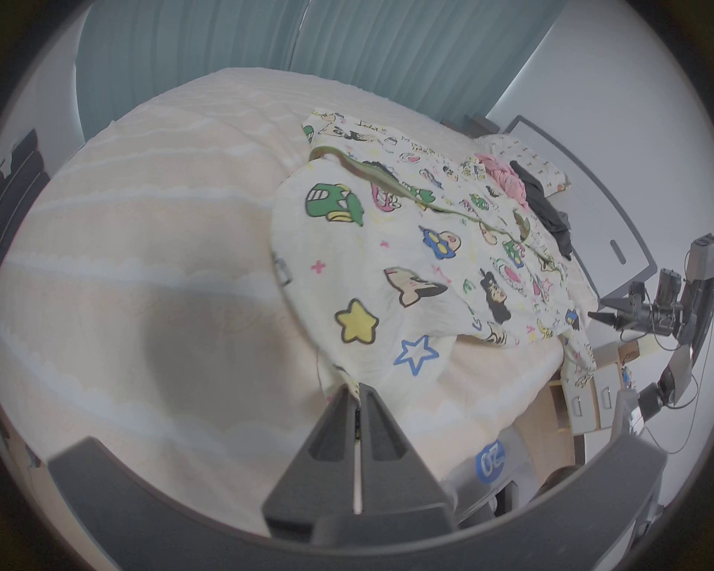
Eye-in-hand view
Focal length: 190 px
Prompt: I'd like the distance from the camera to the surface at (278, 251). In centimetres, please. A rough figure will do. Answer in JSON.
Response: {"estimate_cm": 10}

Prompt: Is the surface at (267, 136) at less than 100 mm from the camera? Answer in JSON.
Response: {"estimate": false}

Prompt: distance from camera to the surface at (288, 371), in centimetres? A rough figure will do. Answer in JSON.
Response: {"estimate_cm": 8}

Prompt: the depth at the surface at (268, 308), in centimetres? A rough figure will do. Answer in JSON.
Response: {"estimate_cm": 9}

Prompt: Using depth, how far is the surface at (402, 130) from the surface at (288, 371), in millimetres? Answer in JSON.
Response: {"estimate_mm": 590}

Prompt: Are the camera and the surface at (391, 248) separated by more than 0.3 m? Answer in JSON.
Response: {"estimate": false}

